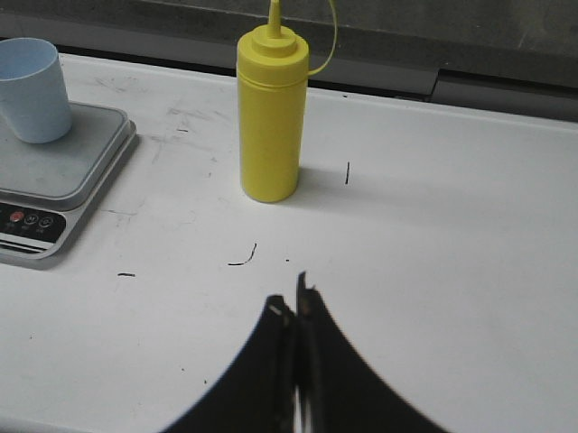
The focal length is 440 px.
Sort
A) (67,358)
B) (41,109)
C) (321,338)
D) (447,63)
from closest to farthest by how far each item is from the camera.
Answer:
1. (321,338)
2. (67,358)
3. (41,109)
4. (447,63)

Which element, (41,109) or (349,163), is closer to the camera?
(41,109)

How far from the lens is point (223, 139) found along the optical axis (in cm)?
54.4

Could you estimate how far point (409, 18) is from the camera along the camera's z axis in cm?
58.3

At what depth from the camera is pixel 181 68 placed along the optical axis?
0.65 metres

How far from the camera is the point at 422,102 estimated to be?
62.8cm

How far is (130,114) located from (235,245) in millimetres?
251

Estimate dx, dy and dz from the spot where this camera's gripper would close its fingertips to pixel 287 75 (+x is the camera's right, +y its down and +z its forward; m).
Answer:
(-0.002, -0.138, 0.246)

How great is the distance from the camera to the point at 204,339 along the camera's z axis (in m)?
0.37

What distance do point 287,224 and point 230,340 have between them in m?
0.14

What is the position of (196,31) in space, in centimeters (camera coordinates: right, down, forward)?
(-11.8, -23.0, 58.9)

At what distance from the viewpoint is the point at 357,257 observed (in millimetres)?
433

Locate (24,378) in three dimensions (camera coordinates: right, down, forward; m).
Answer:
(-0.198, 0.131, 0.339)

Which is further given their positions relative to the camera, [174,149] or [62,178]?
[174,149]

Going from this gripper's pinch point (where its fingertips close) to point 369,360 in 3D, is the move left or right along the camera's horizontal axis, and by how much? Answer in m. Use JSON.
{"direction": "right", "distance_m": 0.065}

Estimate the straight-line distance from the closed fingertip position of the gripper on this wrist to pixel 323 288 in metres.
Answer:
0.30

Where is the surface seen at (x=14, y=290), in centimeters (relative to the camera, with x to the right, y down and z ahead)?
(-23.5, 7.4, 38.9)

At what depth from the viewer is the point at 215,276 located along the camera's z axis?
0.41 m

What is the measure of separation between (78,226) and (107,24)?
0.32 metres

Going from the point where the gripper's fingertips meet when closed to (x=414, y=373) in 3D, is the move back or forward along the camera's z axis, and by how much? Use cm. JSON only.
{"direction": "forward", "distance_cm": 24.2}

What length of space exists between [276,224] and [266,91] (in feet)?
0.47

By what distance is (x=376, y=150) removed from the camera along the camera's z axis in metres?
0.55

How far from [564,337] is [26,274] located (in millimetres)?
474

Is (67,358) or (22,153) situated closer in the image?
(67,358)

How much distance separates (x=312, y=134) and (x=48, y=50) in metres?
0.30

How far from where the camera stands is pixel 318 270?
42.1cm

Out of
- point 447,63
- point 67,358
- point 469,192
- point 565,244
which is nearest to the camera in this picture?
point 67,358
